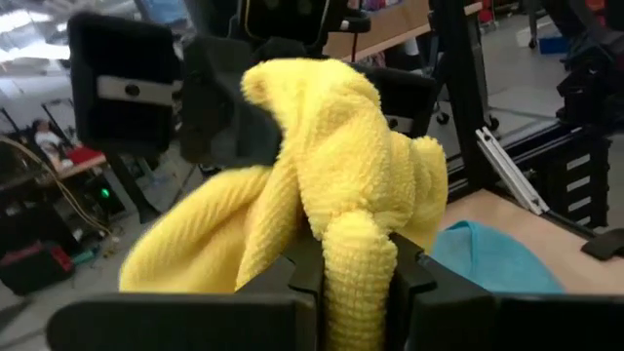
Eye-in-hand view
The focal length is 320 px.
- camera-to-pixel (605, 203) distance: 57.6 centimeters.
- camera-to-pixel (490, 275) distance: 34.8 centimeters.
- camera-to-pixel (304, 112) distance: 9.0 centimeters.
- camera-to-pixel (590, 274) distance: 33.5 centimeters.
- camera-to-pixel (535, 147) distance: 56.1 centimeters.
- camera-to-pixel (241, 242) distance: 10.0 centimeters.
